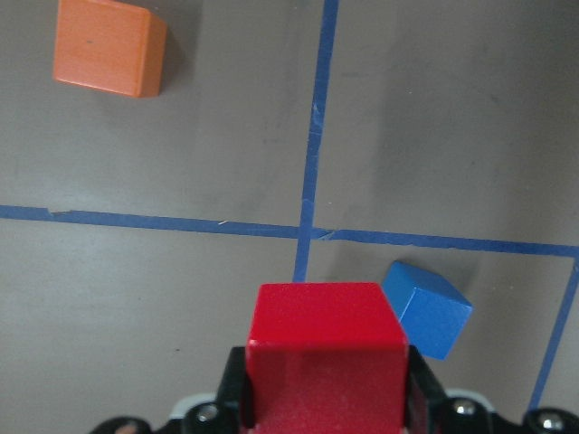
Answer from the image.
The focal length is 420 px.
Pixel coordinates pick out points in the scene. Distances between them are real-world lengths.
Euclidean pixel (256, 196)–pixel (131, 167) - 0.092 m
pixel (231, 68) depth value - 0.290 m
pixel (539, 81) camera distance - 0.309 m
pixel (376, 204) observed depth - 0.326 m
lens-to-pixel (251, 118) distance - 0.300 m
